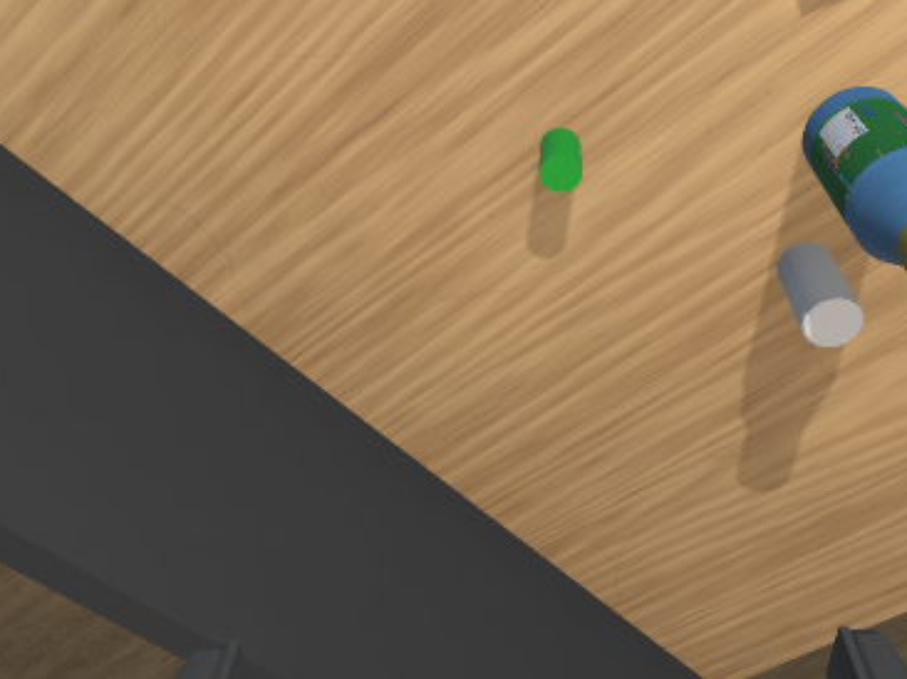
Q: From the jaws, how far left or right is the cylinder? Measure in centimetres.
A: Right by 13.3 cm
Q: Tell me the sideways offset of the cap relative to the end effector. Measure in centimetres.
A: Right by 1.3 cm
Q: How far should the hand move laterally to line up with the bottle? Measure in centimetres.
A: Right by 13.6 cm
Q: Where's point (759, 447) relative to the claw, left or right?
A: Right
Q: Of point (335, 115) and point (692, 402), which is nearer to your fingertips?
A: Point (335, 115)
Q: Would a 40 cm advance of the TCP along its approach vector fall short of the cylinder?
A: No
